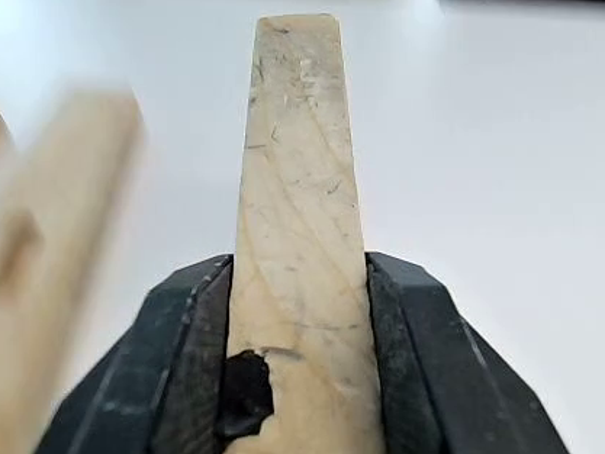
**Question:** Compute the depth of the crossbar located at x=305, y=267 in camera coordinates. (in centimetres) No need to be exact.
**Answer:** 9

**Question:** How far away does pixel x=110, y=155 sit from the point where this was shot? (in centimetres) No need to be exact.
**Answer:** 20

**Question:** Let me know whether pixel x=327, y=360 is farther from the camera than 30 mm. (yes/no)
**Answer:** Yes.

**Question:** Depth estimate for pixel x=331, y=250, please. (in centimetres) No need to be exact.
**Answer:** 10

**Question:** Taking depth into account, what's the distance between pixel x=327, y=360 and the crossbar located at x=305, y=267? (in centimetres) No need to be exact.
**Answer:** 2

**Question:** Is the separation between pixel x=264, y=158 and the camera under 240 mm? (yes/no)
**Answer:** Yes.

